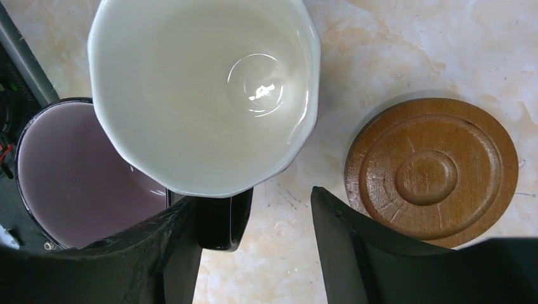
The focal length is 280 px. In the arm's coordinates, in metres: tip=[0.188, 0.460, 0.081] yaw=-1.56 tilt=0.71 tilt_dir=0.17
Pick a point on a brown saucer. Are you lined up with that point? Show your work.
Brown saucer: at (431, 171)
Where the gripper would land if lowered vertically: (261, 191)
Error right in the picture: about 0.110 m
Error up in the picture: about 0.002 m
Picture right, in the arm's axes = (cos(yaw), sin(yaw)) = (cos(-1.56), sin(-1.56)) = (0.011, -1.000)
Picture up, in the arm's axes = (-sin(yaw), cos(yaw)) = (1.000, 0.011)
Move = error right * picture right + error up * picture up = 0.110 * (0.011, -1.000) + 0.002 * (1.000, 0.011) = (0.003, -0.110) m
New position = tip + move = (0.188, 0.460) + (0.003, -0.110) = (0.191, 0.350) m
Length of the move = sqrt(0.003^2 + (-0.110)^2) = 0.110 m
Lined up (within 0.02 m)? 0.110 >= 0.02, so no
